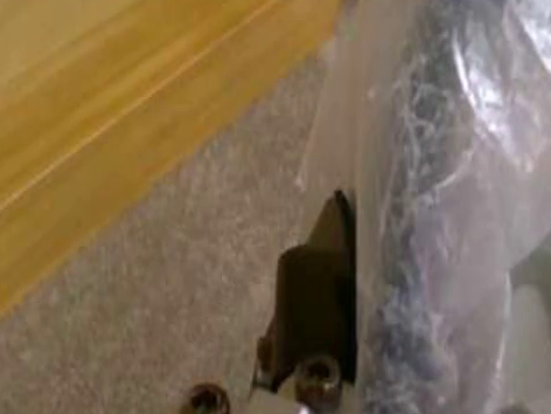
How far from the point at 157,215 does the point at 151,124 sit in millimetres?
65

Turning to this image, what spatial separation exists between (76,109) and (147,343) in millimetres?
138

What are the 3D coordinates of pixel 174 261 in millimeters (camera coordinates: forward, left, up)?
(467, 82, -34)

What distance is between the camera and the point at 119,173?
44.4 centimetres

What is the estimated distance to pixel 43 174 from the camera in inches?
14.92

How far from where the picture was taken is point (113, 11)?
447mm

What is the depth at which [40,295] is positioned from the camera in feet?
1.42

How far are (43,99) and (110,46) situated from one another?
0.06m

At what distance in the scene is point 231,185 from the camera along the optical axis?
509mm

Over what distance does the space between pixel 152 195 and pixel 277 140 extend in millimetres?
124

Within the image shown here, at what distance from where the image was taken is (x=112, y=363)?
0.42 meters

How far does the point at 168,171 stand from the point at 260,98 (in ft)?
0.37

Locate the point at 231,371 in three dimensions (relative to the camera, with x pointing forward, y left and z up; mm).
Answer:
(434, 33, -95)

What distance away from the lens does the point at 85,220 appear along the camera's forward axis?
44.0 cm

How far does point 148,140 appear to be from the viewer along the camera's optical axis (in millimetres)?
453

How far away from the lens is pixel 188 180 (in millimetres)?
502

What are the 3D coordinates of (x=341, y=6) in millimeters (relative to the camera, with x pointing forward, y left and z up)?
(601, -70, 157)
